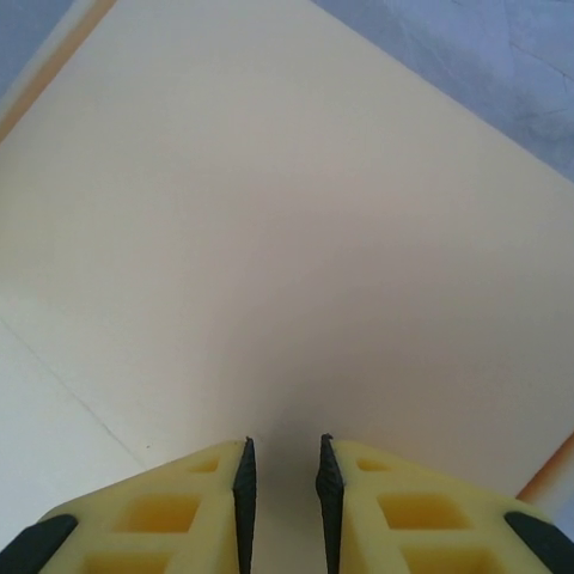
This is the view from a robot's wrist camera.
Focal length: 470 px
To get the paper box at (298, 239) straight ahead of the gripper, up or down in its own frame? Up.
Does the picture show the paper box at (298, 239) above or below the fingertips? Above.
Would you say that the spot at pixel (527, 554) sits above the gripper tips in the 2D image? No.
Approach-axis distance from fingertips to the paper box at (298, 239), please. Roughly 6.4 centimetres.
